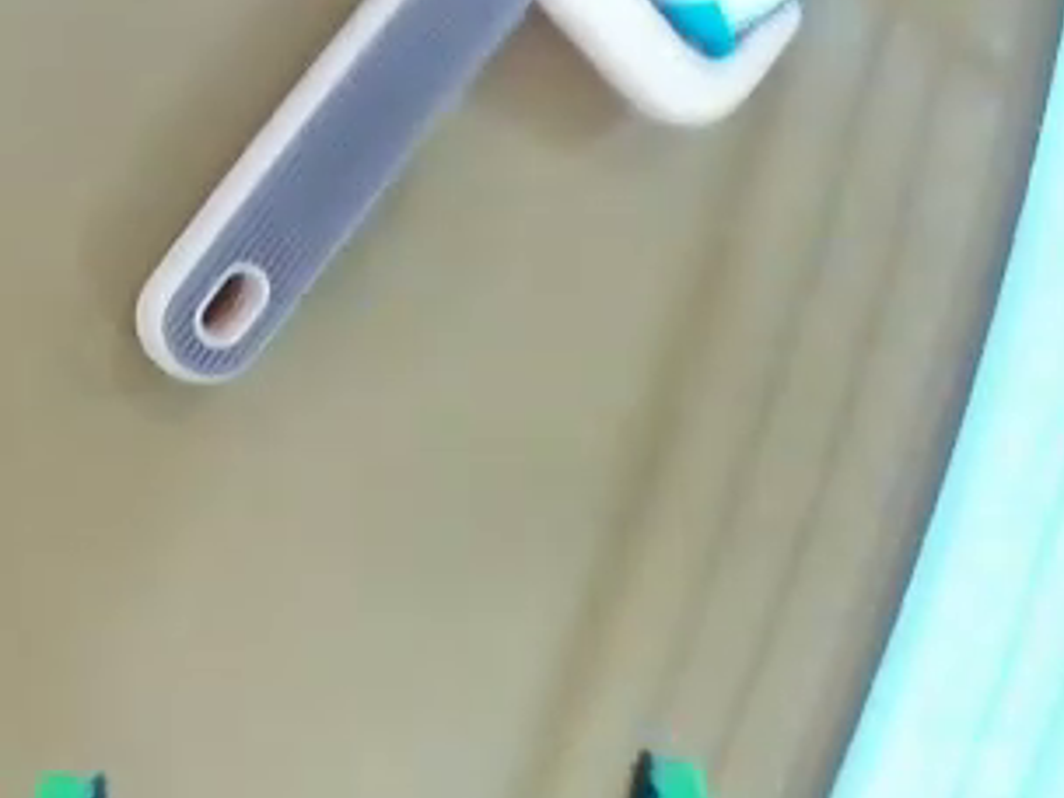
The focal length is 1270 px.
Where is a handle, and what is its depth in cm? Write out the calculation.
Position in the image: (337, 148)
Endpoints: (284, 98), (389, 180)
Size in pixels = √((389 - 284)² + (180 - 98)²) = 133 px
Actual size ≈ 2.7 cm
Depth = focal length · actual size / size in pixels = 1270 · 2.7 / 133 = 25.8 cm
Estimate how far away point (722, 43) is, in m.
0.27
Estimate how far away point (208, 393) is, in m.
0.26
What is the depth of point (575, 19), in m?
0.27
